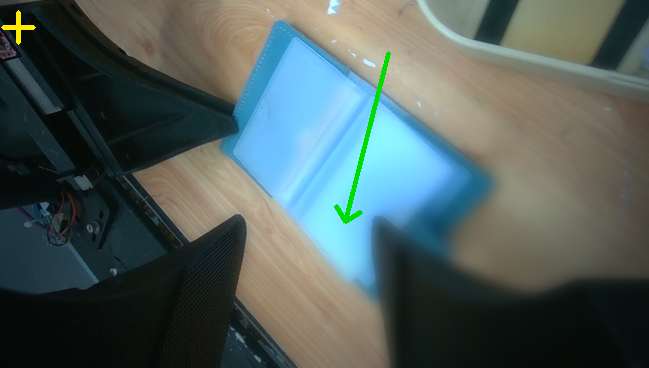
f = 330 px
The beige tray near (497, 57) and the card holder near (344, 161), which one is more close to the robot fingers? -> the card holder
